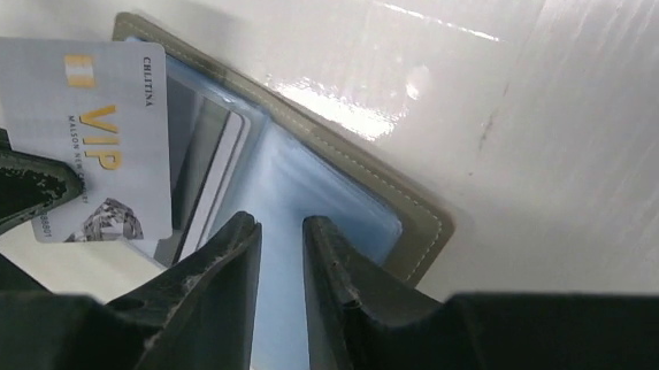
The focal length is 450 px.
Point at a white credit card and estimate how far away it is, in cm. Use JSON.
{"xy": [82, 101], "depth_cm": 15.4}
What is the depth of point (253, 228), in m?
0.127
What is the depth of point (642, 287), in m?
0.128
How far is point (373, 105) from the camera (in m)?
0.153
